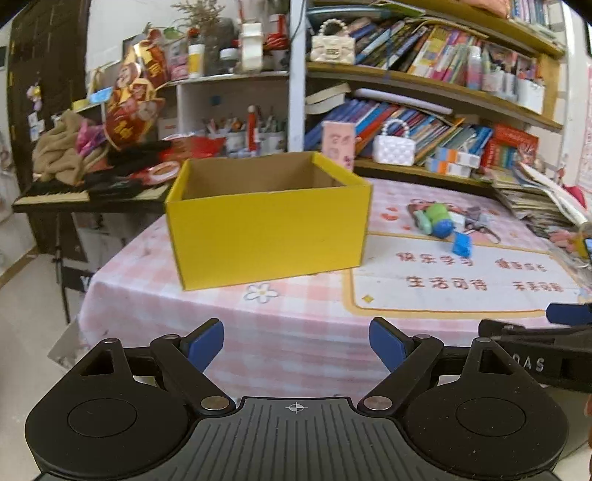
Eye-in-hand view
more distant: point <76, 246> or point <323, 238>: point <76, 246>
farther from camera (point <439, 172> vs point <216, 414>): point <439, 172>
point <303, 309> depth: 11.8 inches
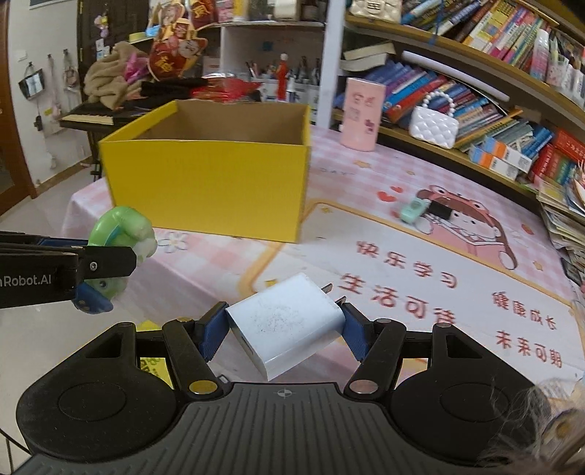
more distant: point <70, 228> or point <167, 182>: point <70, 228>
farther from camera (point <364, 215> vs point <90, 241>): point <364, 215>
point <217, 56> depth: 31.6 inches
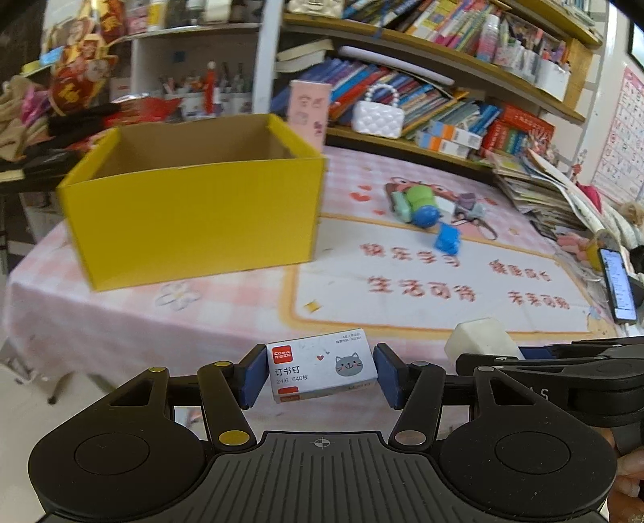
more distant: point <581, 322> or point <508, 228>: point <508, 228>
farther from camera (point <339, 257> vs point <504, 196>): point <504, 196>
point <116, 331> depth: 9.5 inches
